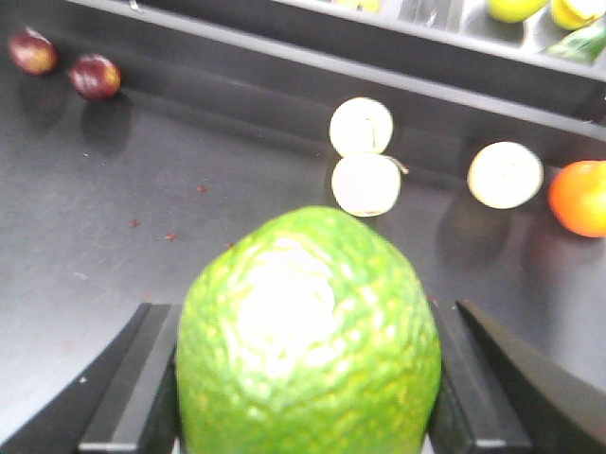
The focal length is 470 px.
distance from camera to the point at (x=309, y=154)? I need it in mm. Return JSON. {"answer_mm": 675}
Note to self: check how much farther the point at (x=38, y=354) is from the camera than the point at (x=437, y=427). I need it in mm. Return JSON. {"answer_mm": 405}
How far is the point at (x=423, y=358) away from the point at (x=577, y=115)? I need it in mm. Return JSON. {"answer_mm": 788}
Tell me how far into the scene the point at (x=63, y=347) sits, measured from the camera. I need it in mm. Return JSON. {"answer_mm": 502}
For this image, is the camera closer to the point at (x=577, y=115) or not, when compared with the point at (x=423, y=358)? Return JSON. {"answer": false}
